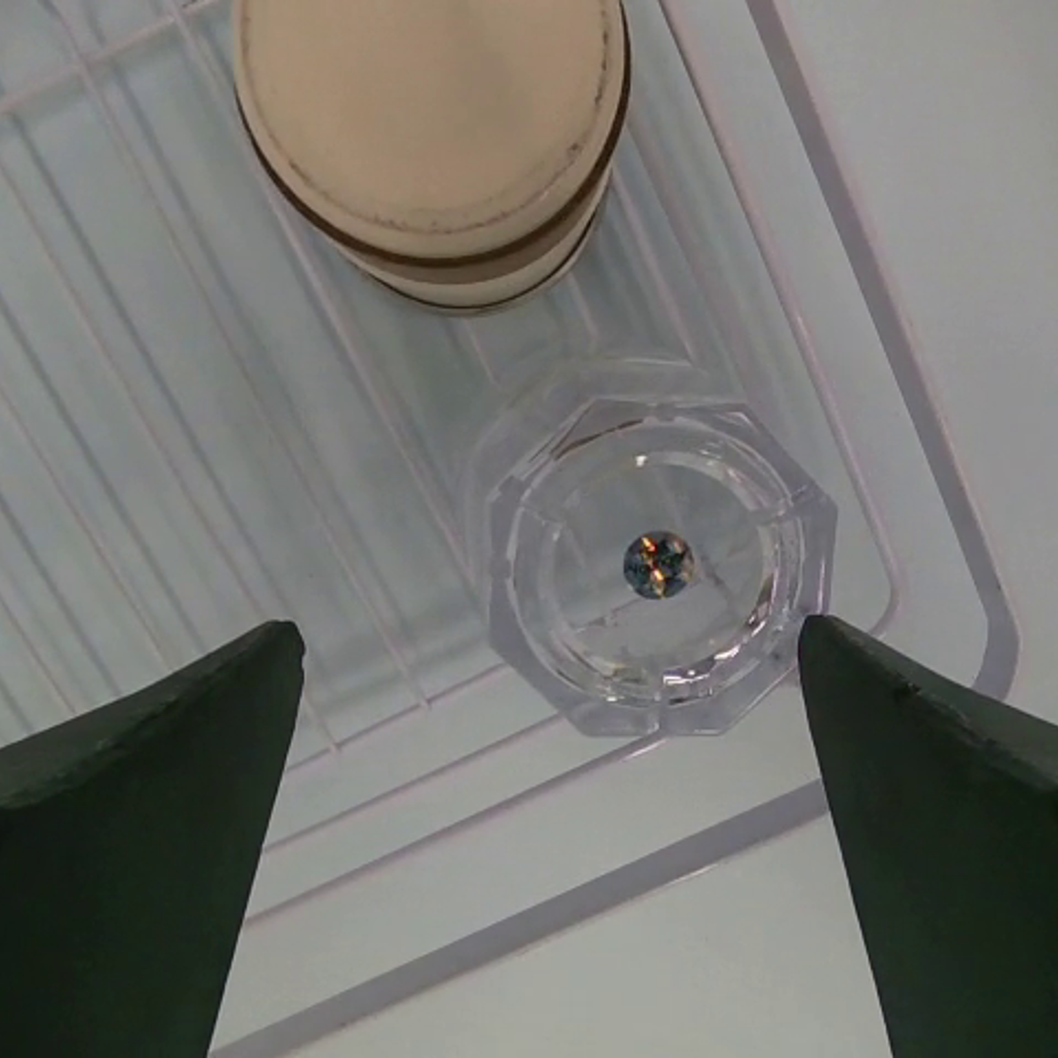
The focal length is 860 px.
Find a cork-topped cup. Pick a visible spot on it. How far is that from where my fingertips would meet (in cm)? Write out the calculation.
Where the fingertips would meet: pixel (548, 638), depth ≈ 14.9 cm
Cork-topped cup: pixel (433, 144), depth ≈ 14.2 cm
Forward = object depth - fingertip depth = 14.2 - 14.9 = -0.7 cm
Right of the fingertips ≈ -1.9 cm
Down from the fingertips ≈ -8.2 cm
Total distance = sqrt(forward^2 + right^2 + down^2) = sqrt((-0.7)^2 + (-1.9)^2 + (-8.2)^2) = 8.4 cm
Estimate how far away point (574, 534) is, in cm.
15.7
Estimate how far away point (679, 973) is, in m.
0.29
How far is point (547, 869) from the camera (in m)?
0.28
